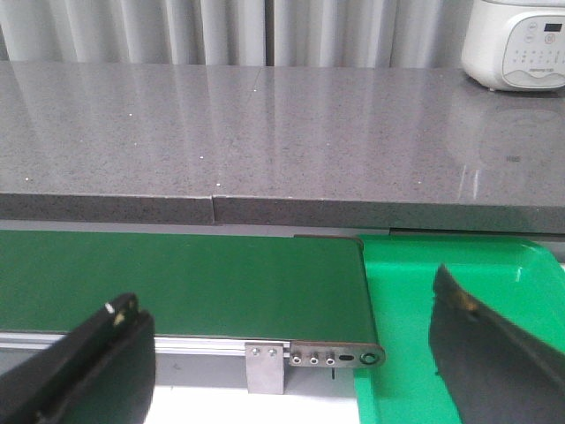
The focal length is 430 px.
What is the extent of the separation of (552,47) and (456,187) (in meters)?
0.46

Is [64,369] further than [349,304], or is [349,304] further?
[349,304]

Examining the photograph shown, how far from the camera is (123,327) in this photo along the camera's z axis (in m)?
0.10

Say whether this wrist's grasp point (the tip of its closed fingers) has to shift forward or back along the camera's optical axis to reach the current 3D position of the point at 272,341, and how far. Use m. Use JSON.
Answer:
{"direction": "forward", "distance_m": 0.263}

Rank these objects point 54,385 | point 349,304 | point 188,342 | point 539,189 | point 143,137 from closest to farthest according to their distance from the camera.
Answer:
point 54,385, point 188,342, point 349,304, point 539,189, point 143,137

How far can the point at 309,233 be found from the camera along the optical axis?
0.56m

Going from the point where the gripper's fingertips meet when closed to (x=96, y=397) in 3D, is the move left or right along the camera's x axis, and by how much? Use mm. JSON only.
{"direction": "left", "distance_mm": 40}

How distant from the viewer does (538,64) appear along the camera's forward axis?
0.82 m

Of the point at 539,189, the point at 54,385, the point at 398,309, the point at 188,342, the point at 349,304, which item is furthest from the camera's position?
the point at 539,189

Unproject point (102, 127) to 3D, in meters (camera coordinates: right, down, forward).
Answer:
(-0.295, -0.124, 0.730)

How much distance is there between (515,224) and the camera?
532 millimetres

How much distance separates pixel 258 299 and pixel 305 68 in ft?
2.54

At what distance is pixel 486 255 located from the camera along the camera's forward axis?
0.56m

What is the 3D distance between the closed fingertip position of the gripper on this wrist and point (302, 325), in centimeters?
28.8

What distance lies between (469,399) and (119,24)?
3.860 ft

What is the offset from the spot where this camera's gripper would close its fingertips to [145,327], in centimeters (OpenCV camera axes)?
(-3.8, 0.0, -0.4)

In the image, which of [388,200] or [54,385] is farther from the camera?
[388,200]

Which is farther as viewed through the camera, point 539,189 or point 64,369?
point 539,189

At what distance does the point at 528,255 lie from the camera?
0.55 metres

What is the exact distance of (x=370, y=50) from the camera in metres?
1.07

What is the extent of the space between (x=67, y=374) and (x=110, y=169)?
562 mm

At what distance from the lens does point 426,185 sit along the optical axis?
0.56m

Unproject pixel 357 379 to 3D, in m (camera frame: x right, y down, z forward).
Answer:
(0.070, 0.160, 0.393)

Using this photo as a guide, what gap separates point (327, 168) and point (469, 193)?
0.18 meters

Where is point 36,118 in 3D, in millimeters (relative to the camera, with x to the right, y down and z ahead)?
(-422, -144, 762)

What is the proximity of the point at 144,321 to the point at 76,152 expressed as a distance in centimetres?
60.4

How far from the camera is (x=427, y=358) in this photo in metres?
0.45
